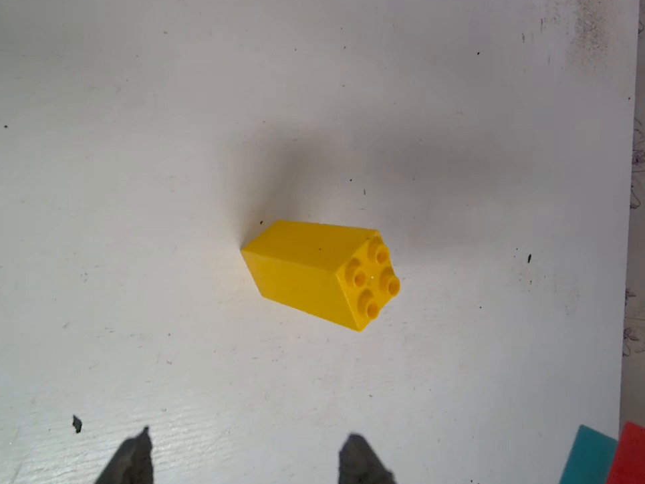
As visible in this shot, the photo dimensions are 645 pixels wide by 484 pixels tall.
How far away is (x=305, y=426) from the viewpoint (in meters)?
0.30

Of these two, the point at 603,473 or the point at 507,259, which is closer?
the point at 603,473

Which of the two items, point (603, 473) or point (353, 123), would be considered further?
point (353, 123)

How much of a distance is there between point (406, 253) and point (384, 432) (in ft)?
0.41

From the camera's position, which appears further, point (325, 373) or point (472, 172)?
point (472, 172)

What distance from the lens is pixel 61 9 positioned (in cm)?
17.8

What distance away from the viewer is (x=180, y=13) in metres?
0.22

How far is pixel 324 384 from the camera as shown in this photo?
31.1 centimetres

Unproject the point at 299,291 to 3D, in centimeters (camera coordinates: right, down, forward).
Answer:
(-1.3, 2.3, 23.0)

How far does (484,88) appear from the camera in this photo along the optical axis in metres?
0.42

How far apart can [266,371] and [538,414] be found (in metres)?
0.37

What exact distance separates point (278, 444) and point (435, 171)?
0.737 ft

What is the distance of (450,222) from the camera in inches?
15.57

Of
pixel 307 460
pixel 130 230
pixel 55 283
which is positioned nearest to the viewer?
pixel 55 283

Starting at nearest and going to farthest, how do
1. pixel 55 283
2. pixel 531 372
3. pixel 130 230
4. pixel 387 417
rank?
pixel 55 283 → pixel 130 230 → pixel 387 417 → pixel 531 372

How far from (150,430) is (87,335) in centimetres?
6.0

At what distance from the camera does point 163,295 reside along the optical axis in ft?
0.74

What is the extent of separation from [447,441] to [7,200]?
378 millimetres

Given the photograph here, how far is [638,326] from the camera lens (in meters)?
0.74

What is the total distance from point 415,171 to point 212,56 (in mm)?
185

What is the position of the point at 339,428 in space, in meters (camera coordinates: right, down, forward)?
(0.008, 0.118, 0.323)

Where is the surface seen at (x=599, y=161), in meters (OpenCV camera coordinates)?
(0.325, -0.093, 0.597)

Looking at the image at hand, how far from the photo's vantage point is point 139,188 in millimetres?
211
